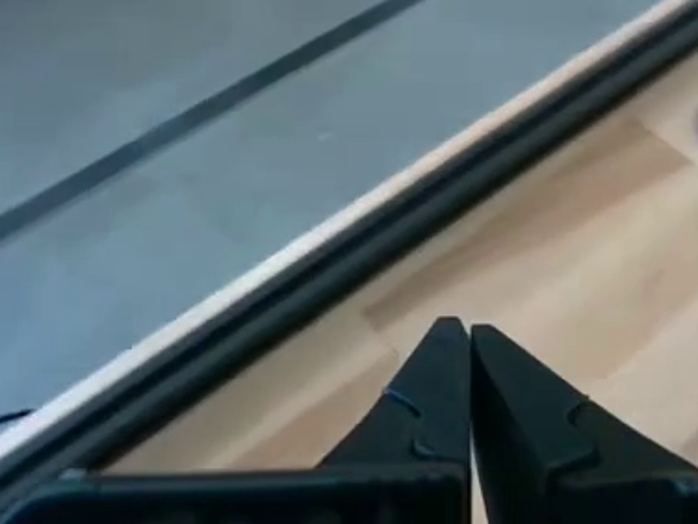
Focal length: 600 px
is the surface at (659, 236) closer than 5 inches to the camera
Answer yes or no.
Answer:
no
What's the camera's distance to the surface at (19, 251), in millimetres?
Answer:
1262
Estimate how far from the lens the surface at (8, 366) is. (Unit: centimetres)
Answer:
113.1
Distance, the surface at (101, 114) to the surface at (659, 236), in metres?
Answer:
1.380
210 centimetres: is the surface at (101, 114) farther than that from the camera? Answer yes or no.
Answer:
no
